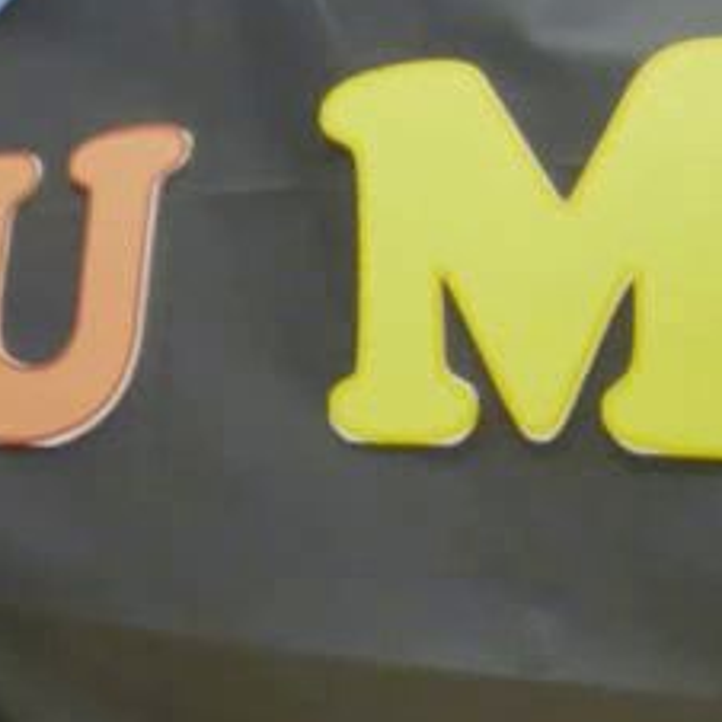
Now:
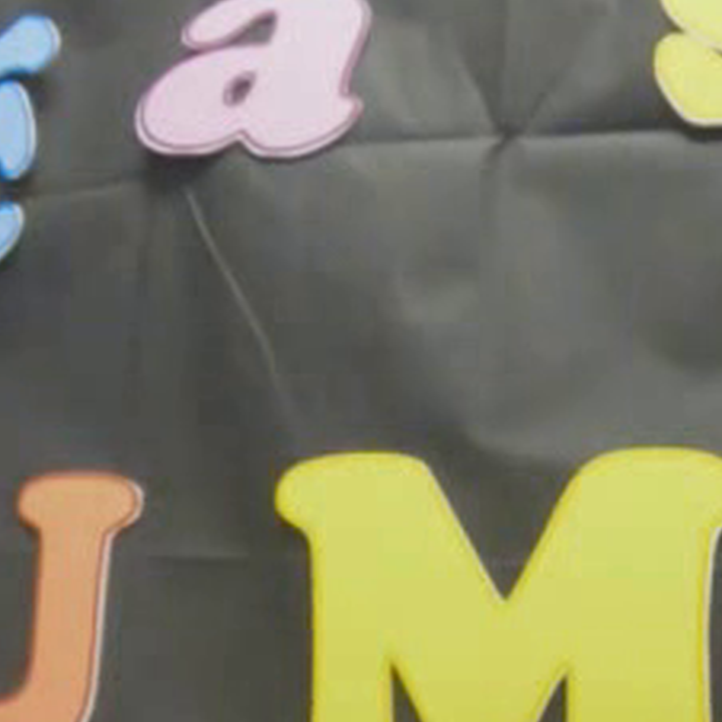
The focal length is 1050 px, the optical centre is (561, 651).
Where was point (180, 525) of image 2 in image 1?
[228, 164]
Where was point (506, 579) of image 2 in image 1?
[566, 178]
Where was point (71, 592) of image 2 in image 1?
[119, 244]
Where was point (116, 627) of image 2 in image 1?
[162, 273]
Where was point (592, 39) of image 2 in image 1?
out of view
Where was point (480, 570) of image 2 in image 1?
[538, 170]
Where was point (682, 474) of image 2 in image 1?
out of view
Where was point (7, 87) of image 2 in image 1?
out of view
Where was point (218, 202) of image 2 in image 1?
out of view
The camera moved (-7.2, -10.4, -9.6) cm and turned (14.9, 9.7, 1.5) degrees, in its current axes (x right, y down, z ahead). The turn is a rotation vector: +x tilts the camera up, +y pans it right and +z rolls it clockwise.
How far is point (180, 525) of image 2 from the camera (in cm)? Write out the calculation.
Same point in image 1: (228, 164)
Lens distortion: too large to triangulate
Depth by eye ≈ 82.4 cm
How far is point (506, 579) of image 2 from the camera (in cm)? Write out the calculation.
Same point in image 1: (566, 178)
Lens distortion: too large to triangulate
Depth by eye ≈ 76.7 cm
